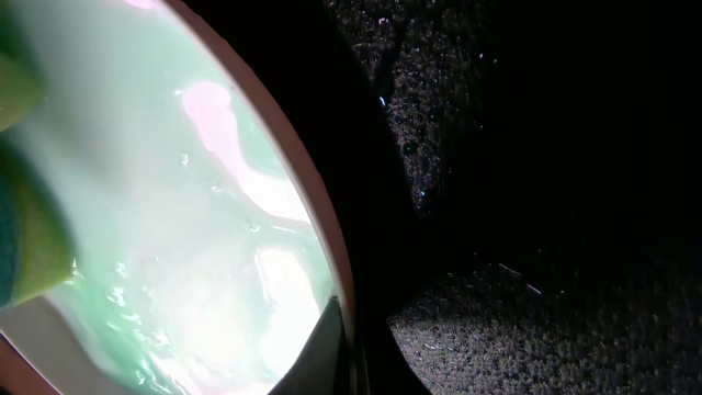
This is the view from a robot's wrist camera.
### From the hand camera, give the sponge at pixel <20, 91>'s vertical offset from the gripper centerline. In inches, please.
2.1 inches up

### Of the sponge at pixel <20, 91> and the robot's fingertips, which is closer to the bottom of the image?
the robot's fingertips

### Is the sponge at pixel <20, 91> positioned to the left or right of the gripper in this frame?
left

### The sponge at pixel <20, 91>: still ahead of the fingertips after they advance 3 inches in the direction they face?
no

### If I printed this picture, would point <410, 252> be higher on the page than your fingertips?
yes

